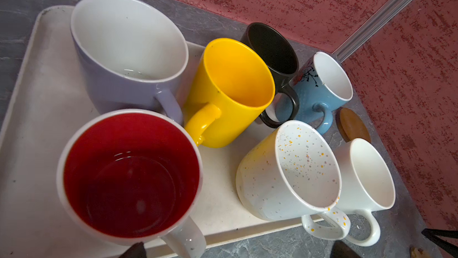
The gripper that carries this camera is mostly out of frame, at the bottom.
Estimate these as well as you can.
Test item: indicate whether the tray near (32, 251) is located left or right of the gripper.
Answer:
That's left.
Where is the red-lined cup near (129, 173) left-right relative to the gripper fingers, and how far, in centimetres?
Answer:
Close to 10.5 cm left.
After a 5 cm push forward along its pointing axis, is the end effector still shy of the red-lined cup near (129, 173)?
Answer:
Yes.
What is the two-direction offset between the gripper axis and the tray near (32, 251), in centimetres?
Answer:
Shift 15.3 cm left and 4.2 cm down.
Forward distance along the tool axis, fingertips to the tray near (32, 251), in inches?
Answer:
The tray near (32, 251) is 1.3 in ahead.
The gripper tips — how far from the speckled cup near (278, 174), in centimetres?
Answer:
8.5 cm in a straight line.
